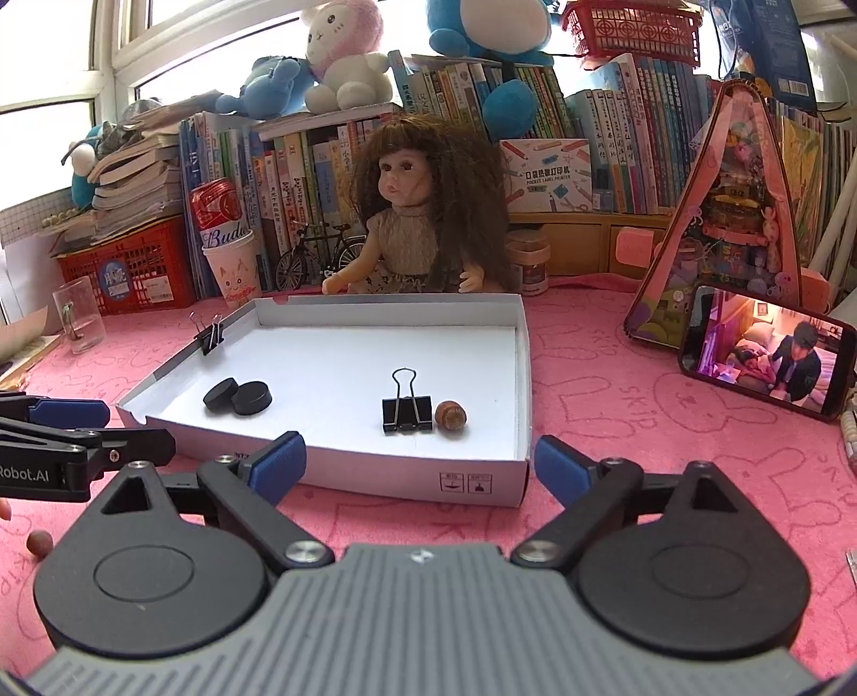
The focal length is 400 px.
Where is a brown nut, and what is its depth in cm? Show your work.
Position in the image: (450, 416)
Edge pixels: (435, 410), (466, 420)
Apparent size = √((466 - 435)² + (420 - 410)²) = 33 px
Actual size ≈ 2.2 cm
Depth = focal length · actual size / apparent size = 400 · 2.2 / 33 = 26.7 cm
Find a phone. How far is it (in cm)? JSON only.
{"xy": [748, 344], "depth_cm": 24.9}
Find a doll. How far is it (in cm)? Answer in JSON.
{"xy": [427, 187], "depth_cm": 41.1}
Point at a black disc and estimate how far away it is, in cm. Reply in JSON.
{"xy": [251, 400], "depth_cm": 29.1}
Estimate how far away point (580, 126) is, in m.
0.471
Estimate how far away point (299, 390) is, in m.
0.321
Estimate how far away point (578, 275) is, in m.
0.492
